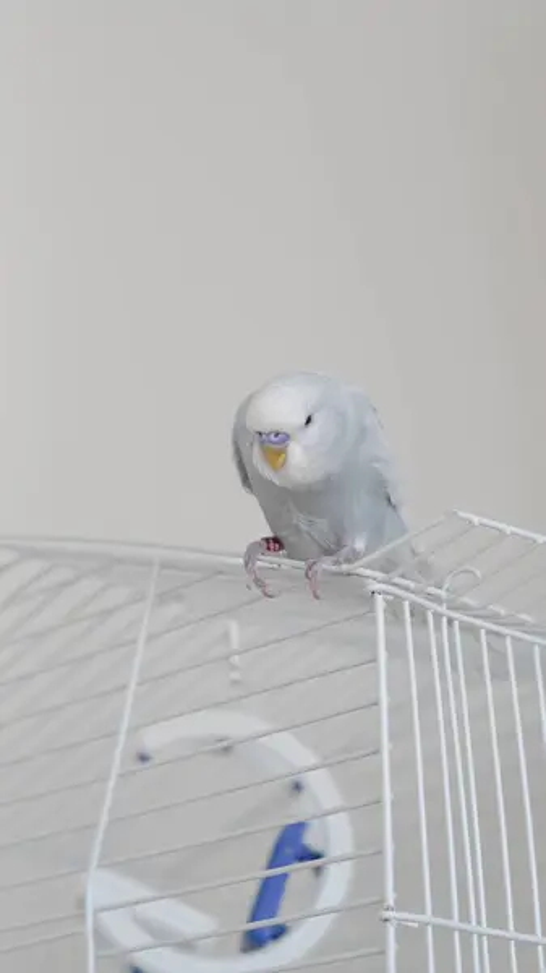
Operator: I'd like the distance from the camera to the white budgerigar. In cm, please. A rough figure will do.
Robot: 78
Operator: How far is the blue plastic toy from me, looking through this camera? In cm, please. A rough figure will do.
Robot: 81
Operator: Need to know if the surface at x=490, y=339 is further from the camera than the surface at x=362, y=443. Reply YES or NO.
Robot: YES
